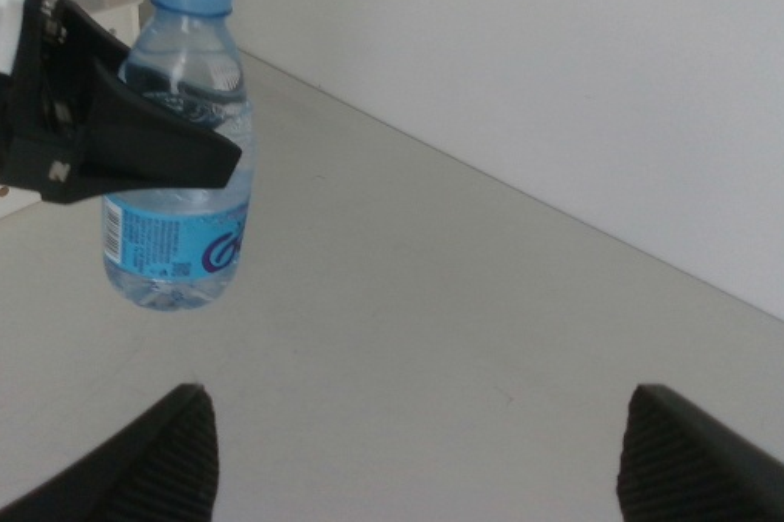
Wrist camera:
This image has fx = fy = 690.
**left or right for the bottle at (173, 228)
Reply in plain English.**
To line up with the bottle at (173, 228), the gripper must shift left.

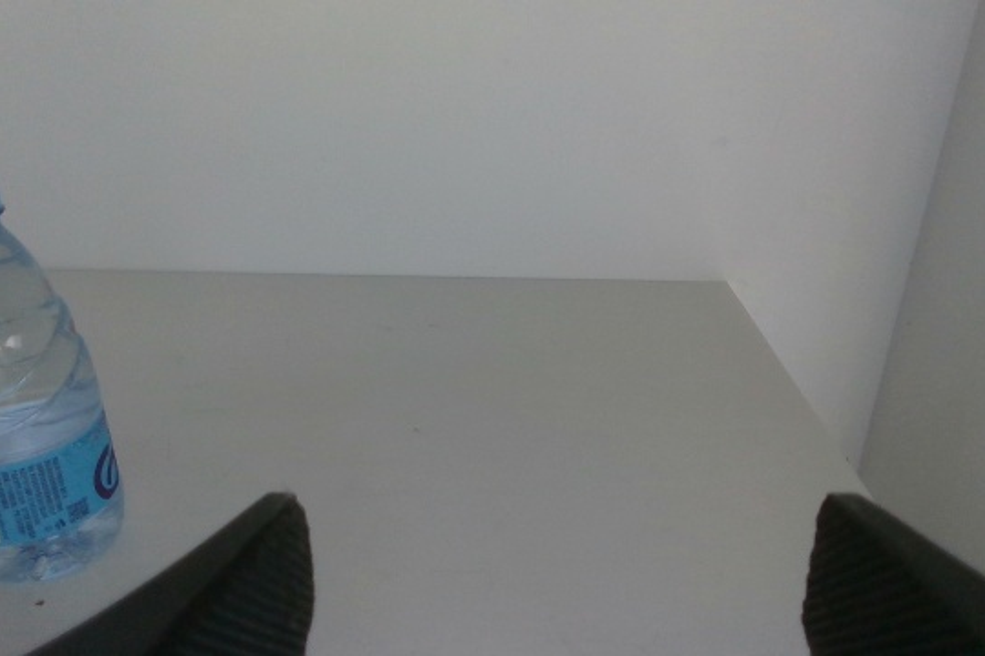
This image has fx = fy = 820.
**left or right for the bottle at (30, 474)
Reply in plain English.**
To line up with the bottle at (30, 474), the gripper must shift left.

